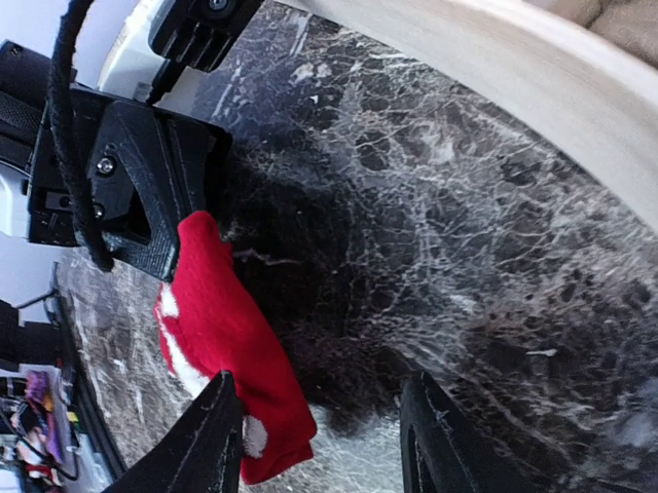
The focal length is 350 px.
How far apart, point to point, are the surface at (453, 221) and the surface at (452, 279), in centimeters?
1.9 cm
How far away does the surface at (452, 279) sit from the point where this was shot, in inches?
4.2 in
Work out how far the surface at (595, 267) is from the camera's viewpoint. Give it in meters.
0.078 m
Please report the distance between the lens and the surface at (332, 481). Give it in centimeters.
11.9 cm
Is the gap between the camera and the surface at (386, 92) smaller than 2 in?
no
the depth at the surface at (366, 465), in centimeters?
11.2 cm
